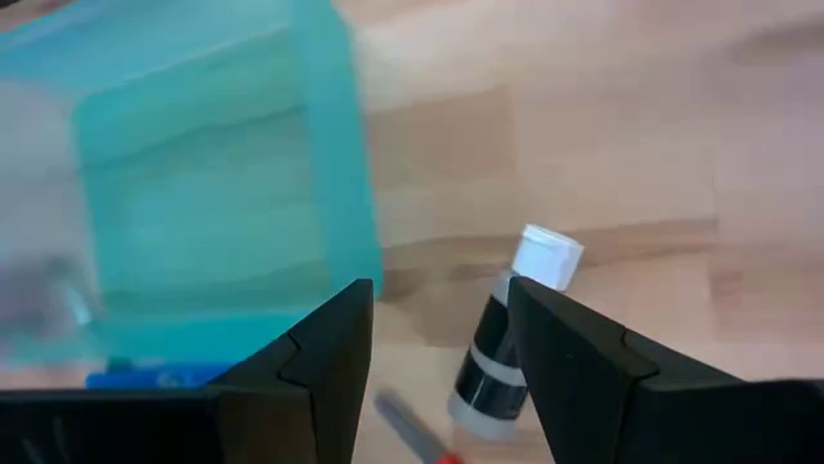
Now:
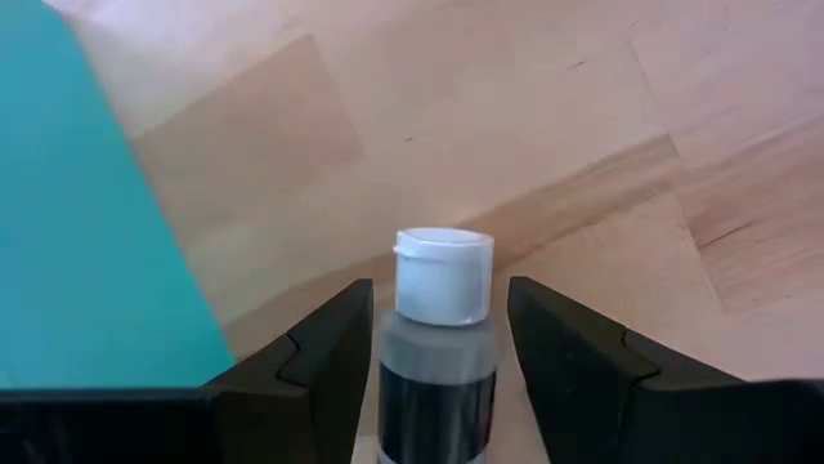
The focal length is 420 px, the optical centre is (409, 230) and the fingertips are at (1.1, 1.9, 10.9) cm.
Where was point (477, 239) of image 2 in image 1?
[573, 243]
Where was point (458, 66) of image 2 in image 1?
[594, 133]
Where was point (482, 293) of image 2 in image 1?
[567, 277]
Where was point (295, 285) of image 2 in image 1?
[442, 237]
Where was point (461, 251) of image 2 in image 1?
[565, 247]
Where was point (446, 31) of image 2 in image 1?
[593, 109]
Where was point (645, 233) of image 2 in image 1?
[680, 276]
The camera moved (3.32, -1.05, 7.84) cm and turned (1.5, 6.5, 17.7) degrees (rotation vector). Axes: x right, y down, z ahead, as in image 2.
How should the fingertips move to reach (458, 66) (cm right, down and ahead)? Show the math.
Same point in image 1: (594, 133)
Lens distortion: small
With the camera's turn undone = (594, 133) rotated by (-1.5, -6.5, -17.7) degrees = (505, 106)
Disparity in x = 505 - 458 = 47 px
Pixels from centre = 505 - 409 = 96 px
Depth = (focal length · move right - pixels from centre · move ahead) / disparity = (420 · 3.32 - 96 · 7.84) / 47 = (1394.4 - 752.64) / 47 = 641.76 / 47 = 13.7 cm
Right of the camera = (x - centre x) · depth / focal length = (458 - 409) · 13.7 / 420 = 1.6 cm
Down from the camera = (y - centre y) · depth / focal length = (66 - 230) · 13.7 / 420 = -5.3 cm
From the fingertips = (right, down, depth) - fingertips = (1.6, -5.3, 13.7) - (1.1, 1.9, 10.9) = (0.5, -7.2, 2.8) cm
If I closed now, would that point be between the fingertips? no
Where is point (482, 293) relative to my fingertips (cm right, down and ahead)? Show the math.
Same point in image 1: (567, 277)
Lens distortion: small
With the camera's turn undone = (567, 277) rotated by (-1.5, -6.5, -17.7) degrees = (524, 245)
Disparity in y = 245 - 293 = -48 px
Pixels from centre = 245 - 230 = 15 px
Depth = (focal length · move down - pixels from centre · move ahead) / disparity = (420 · (-1.05) - 15 · 7.84) / (-48) = (-441 - 117.6) / (-48) = -558.6 / (-48) = 11.6 cm
Right of the camera = (x - centre x) · depth / focal length = (482 - 409) · 11.6 / 420 = 2.0 cm
Down from the camera = (y - centre y) · depth / focal length = (293 - 230) · 11.6 / 420 = 1.7 cm
From the fingertips = (right, down, depth) - fingertips = (2.0, 1.7, 11.6) - (1.1, 1.9, 10.9) = (0.9, -0.2, 0.7) cm
If I closed now, would that point be between the fingertips? maybe
